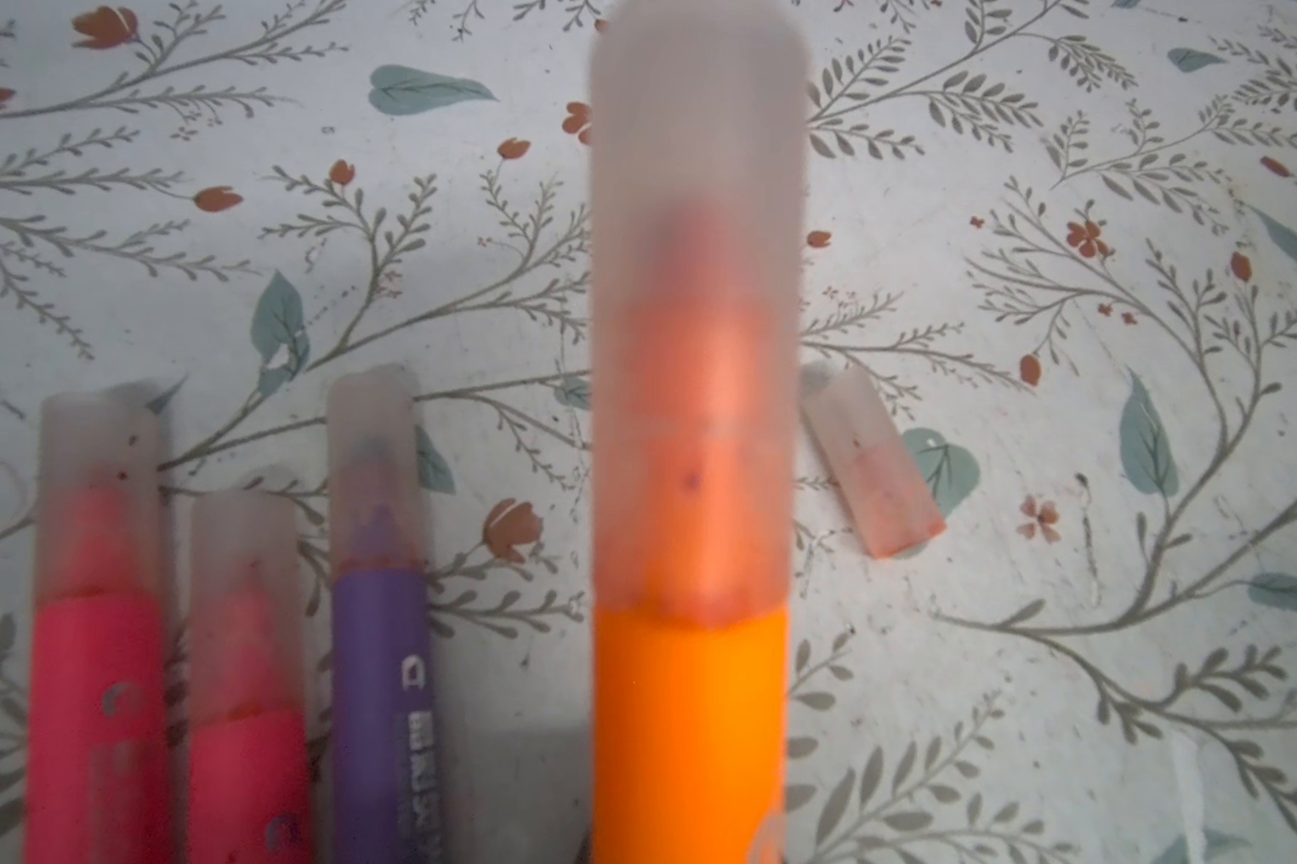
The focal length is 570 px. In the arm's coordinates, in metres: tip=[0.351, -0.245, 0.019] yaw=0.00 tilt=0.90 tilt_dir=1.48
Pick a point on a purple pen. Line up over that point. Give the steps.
Purple pen: at (379, 673)
Spot straight below the gripper: (667, 804)
Offset right in the image ≈ -0.047 m
Offset up in the image ≈ 0.019 m
Image right, in the arm's axes = (cos(yaw), sin(yaw)) = (cos(0.00), sin(0.00)) = (1.000, 0.000)
Image up, in the arm's axes = (-sin(yaw), cos(yaw)) = (0.000, 1.000)
Move = offset right * image right + offset up * image up = -0.047 * (1.000, 0.000) + 0.019 * (0.000, 1.000) = (-0.047, 0.019) m
New position = tip + move = (0.351, -0.245) + (-0.047, 0.019) = (0.304, -0.226) m
Distance to move = sqrt((-0.047)^2 + 0.019^2) = 0.051 m
Lined up before moving (within 0.02 m)? 0.051 >= 0.02, so no
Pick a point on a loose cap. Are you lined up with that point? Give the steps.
Loose cap: at (875, 460)
Spot straight below the gripper: (667, 804)
Offset right in the image ≈ 0.044 m
Offset up in the image ≈ 0.060 m
Image right, in the arm's axes = (cos(yaw), sin(yaw)) = (cos(0.00), sin(0.00)) = (1.000, 0.000)
Image up, in the arm's axes = (-sin(yaw), cos(yaw)) = (0.000, 1.000)
Move = offset right * image right + offset up * image up = 0.044 * (1.000, 0.000) + 0.060 * (0.000, 1.000) = (0.044, 0.060) m
New position = tip + move = (0.351, -0.245) + (0.044, 0.060) = (0.395, -0.185) m
Distance to move = sqrt(0.044^2 + 0.060^2) = 0.074 m
Lined up (within 0.02 m)? 0.074 >= 0.02, so no
